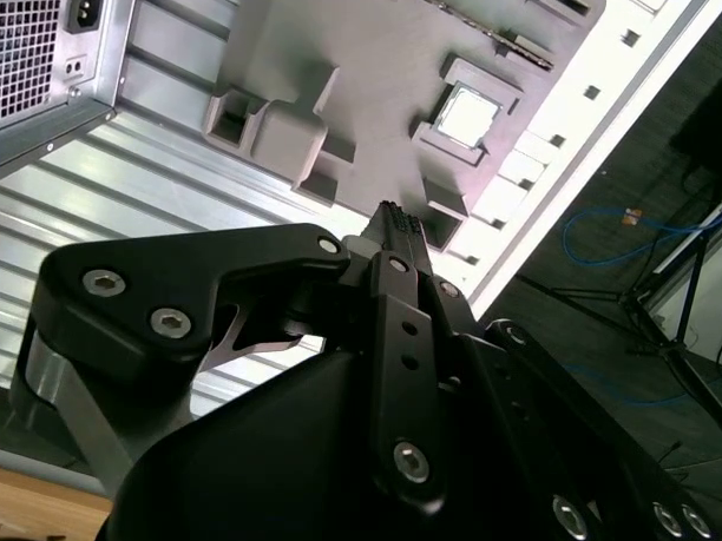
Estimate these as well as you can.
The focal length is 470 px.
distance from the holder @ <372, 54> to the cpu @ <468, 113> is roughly 3.1 inches
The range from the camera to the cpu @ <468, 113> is 12.8 inches.
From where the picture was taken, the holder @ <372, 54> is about 12.5 inches away.
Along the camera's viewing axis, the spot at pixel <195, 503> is 2.1 inches out.
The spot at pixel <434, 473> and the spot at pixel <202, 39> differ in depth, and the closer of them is the spot at pixel <434, 473>.
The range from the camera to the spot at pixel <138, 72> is 13.2 inches.
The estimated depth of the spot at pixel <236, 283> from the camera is 3.7 inches.
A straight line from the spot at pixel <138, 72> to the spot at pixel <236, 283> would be 12.4 inches long.
